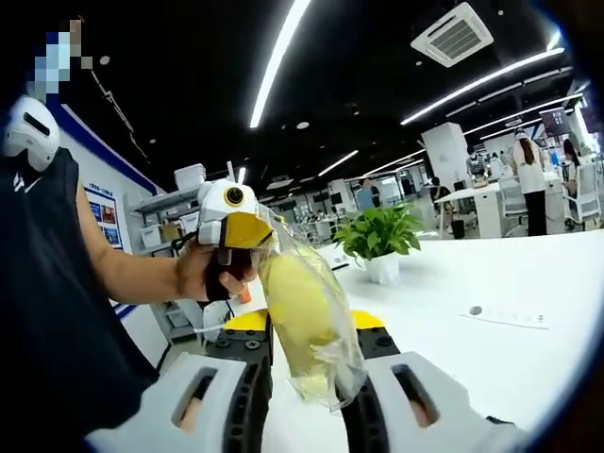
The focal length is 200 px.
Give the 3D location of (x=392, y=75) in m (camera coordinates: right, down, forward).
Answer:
(1.273, -2.128, 2.053)

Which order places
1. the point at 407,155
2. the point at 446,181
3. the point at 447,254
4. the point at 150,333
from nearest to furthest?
the point at 447,254 < the point at 150,333 < the point at 446,181 < the point at 407,155

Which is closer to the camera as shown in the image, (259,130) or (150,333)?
(150,333)

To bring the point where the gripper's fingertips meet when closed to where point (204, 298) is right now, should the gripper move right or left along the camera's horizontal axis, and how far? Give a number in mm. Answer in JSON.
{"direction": "left", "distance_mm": 149}

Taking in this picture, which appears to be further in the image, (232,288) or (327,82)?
(327,82)

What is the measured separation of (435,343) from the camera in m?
0.324

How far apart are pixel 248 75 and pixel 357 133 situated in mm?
2971

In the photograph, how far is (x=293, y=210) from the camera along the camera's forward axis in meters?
5.576

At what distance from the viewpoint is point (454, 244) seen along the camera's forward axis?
2.710ft

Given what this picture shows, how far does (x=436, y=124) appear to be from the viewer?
404.5 centimetres

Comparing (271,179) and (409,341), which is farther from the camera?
(271,179)

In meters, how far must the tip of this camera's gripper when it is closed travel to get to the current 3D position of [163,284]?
0.244

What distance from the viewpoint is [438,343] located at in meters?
0.318

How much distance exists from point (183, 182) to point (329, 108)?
8.212 ft

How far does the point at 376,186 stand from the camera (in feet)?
16.246

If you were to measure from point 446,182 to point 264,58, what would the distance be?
5.046 metres

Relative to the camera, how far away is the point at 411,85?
2.290m

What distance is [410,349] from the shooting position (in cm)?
34.7

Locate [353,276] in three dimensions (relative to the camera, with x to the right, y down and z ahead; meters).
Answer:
(0.253, 0.272, 0.960)

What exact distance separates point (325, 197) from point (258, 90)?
3928 mm

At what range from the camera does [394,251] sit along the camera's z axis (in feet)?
2.358

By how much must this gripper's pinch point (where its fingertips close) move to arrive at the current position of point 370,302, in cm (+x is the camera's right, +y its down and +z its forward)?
(23.1, 23.1, 52.3)

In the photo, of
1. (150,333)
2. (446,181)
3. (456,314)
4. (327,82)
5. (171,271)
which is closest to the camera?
(171,271)

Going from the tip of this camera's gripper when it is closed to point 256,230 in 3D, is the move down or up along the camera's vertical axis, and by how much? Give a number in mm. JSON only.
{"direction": "up", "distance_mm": 50}

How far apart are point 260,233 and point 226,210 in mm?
123

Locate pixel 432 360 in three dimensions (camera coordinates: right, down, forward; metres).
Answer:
(0.274, 0.291, 0.279)

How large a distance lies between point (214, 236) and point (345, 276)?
939 millimetres
